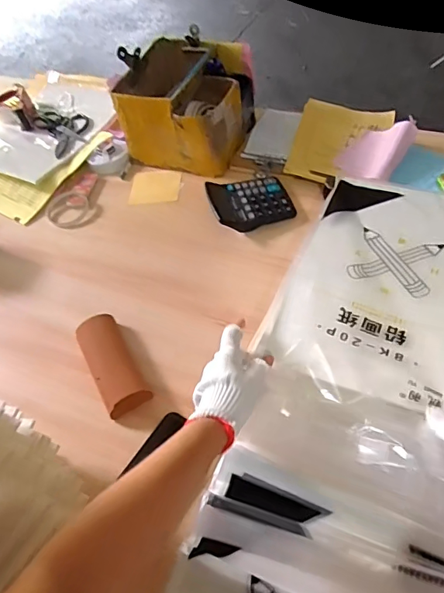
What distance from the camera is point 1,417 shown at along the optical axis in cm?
46.3

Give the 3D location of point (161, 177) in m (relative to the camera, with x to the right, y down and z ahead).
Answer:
(-0.126, -0.245, 0.965)

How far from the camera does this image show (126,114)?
924 mm

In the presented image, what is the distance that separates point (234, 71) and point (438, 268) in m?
0.61

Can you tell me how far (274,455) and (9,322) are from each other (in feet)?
1.74

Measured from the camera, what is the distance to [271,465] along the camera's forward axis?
53.6 centimetres

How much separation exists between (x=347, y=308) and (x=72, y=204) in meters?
0.60

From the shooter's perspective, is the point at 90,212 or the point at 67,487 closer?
the point at 67,487

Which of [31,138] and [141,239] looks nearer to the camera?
[141,239]

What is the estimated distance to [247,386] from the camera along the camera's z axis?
50.8cm

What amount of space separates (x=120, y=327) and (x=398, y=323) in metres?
0.40

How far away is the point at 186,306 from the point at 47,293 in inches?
10.40

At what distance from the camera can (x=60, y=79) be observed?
1280mm

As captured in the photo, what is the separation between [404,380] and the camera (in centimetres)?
54.0

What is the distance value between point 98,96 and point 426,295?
1.03 metres

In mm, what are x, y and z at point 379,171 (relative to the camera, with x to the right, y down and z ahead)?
(290, -228, 854)

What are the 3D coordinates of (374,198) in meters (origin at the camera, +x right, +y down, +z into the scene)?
(0.248, -0.159, 0.755)

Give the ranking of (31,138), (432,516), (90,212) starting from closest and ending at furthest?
1. (432,516)
2. (90,212)
3. (31,138)

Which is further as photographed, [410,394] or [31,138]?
[31,138]

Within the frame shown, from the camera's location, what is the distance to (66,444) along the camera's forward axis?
0.64 meters

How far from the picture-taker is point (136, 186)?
0.97 meters

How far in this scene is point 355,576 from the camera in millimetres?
477

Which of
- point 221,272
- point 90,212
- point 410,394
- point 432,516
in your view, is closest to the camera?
point 432,516
